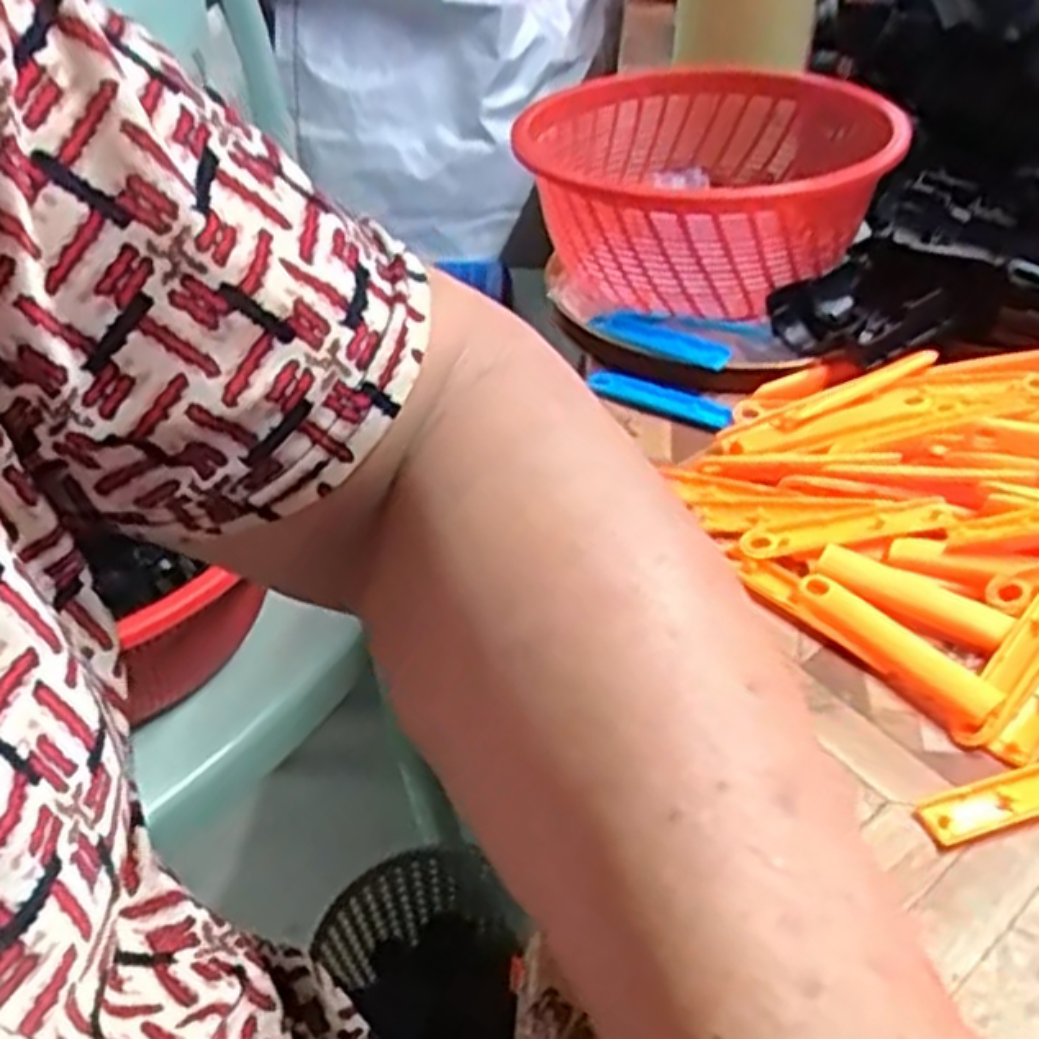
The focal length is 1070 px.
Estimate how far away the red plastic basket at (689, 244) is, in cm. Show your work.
Edge pixels: (511, 146), (910, 146)
Real size ≈ 19.8 cm
Apparent size = 910 - 511 = 399 px
Depth = focal length · real size / apparent size = 1070 · 19.8 / 399 = 53.1 cm
